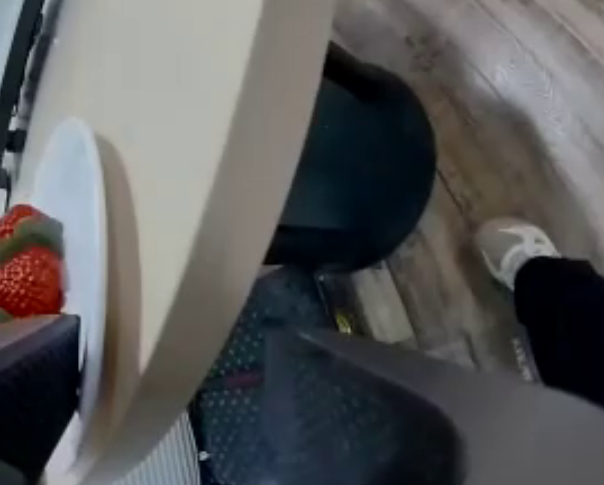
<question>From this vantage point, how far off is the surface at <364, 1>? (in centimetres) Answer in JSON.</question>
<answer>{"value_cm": 83.4}</answer>
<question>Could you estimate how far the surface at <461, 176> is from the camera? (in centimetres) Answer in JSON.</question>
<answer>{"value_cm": 74.6}</answer>
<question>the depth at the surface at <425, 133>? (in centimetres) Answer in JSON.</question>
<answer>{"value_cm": 77.7}</answer>
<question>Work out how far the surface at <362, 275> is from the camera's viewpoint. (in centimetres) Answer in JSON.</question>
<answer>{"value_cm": 86.5}</answer>
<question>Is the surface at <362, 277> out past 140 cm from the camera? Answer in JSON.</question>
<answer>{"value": false}</answer>
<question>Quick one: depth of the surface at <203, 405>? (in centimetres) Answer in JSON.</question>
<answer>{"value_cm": 94.6}</answer>
